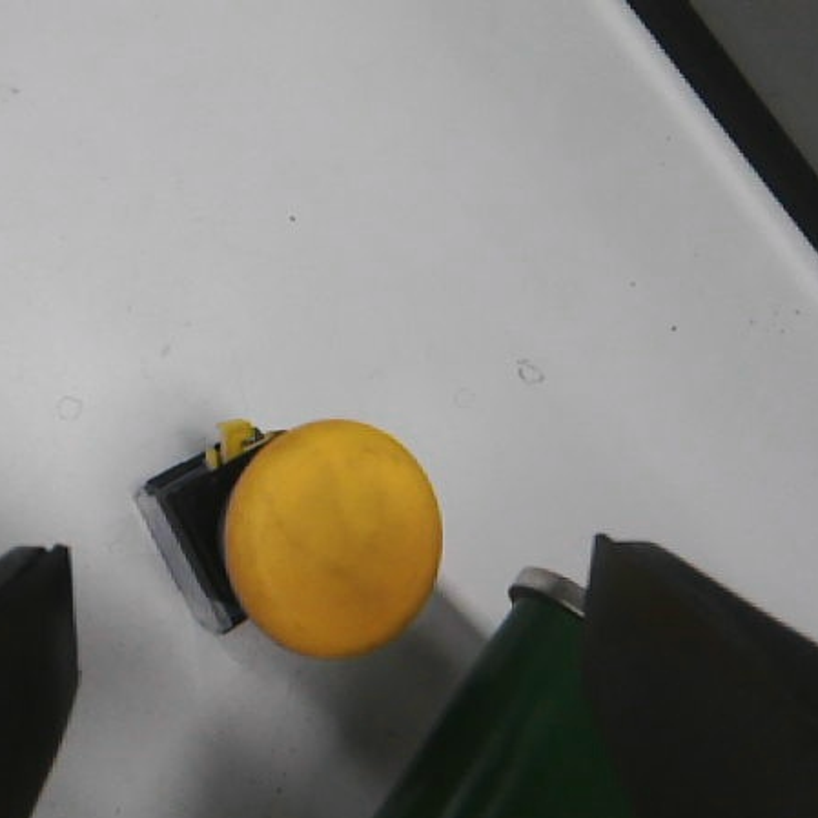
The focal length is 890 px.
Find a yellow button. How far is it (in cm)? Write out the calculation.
Pixel: (332, 520)
Edges: (333, 421), (333, 656)
Size in the image = 656 - 421 = 235 px
Real size ~ 3.8 cm
Depth = focal length * real size / size in the image = 890 * 3.8 / 235 = 14.4 cm
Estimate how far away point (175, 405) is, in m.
0.214
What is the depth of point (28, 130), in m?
0.208
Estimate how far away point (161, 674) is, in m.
0.205
